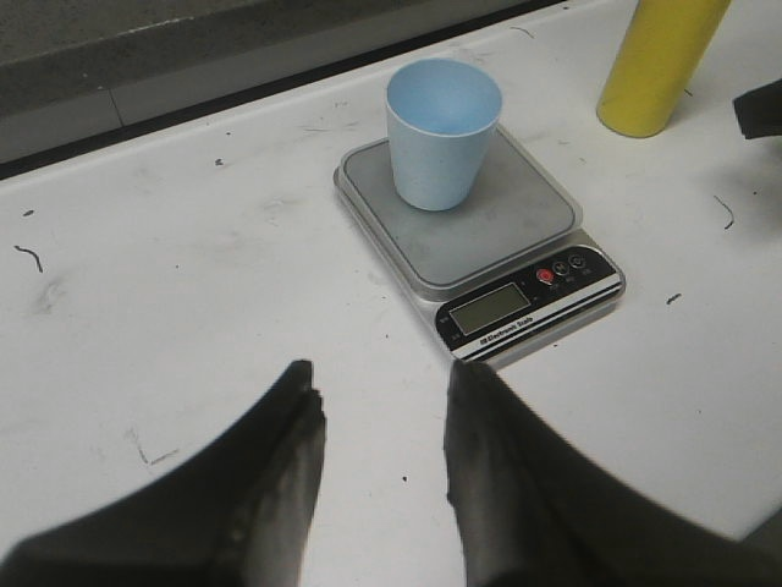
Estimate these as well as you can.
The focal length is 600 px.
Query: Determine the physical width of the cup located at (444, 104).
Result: 66 millimeters
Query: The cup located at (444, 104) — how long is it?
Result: 101 millimeters
